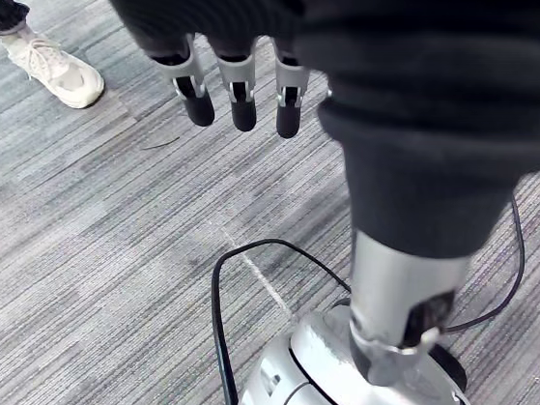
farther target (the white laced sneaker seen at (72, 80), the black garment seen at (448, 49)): the white laced sneaker
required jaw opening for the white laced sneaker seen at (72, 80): 8.2 cm
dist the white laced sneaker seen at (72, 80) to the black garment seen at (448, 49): 77.9 cm
